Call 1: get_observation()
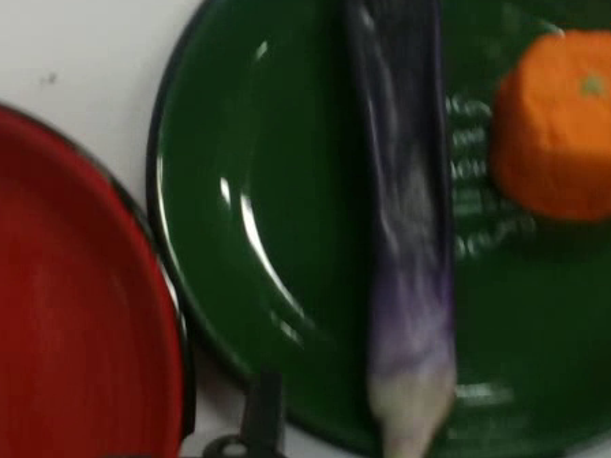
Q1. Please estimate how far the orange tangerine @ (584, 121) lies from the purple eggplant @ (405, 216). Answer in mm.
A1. 66 mm

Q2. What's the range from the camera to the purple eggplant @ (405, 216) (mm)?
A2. 285 mm

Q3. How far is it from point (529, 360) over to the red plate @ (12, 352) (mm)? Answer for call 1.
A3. 196 mm

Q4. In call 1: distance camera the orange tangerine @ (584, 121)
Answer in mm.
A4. 267 mm

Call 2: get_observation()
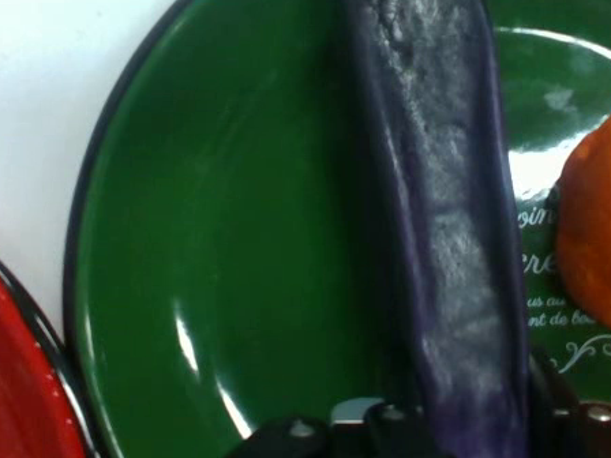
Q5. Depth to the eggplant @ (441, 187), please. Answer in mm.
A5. 176 mm

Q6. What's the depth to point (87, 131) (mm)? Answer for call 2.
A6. 255 mm

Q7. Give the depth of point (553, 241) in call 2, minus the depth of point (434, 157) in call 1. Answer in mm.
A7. -65 mm

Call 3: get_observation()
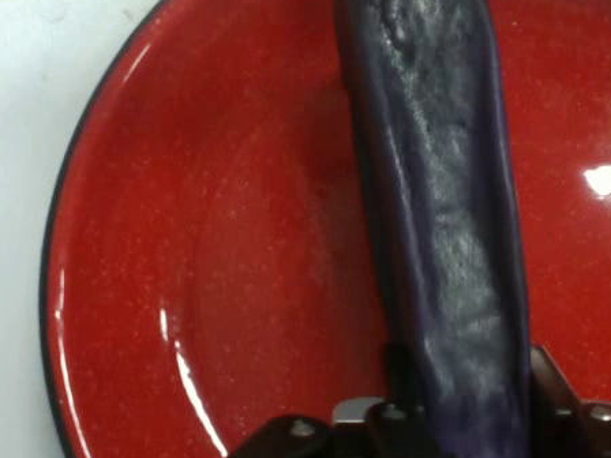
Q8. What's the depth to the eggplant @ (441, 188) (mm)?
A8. 176 mm

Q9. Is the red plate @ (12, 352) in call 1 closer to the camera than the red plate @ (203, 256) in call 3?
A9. no

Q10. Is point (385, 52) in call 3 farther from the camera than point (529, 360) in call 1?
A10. no

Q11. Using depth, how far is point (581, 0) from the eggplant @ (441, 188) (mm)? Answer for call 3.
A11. 119 mm

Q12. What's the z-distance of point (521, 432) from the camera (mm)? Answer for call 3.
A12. 165 mm

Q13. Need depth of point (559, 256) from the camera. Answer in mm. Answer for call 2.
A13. 215 mm

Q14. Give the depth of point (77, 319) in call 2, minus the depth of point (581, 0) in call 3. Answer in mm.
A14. -53 mm

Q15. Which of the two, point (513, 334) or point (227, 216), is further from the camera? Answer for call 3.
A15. point (227, 216)

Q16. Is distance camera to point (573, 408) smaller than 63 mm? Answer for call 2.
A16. no

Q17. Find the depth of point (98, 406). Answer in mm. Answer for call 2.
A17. 200 mm

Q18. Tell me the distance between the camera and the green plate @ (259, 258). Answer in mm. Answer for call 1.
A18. 317 mm

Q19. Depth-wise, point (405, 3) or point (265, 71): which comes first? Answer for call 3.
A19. point (405, 3)

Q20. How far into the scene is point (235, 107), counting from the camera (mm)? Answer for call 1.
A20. 327 mm

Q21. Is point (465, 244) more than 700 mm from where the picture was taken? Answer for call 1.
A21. no

